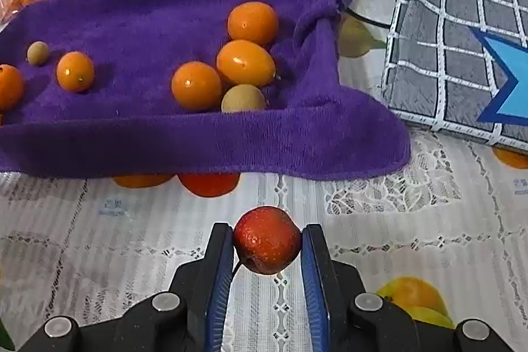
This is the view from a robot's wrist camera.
true distance the small red fruit at pixel [267, 240] to the blue star at pixel [520, 52]: 26.0 cm
the small red fruit at pixel [267, 240]_width: 2.2 cm
the blue star at pixel [520, 52] vs the small red fruit at pixel [267, 240] closest: The small red fruit
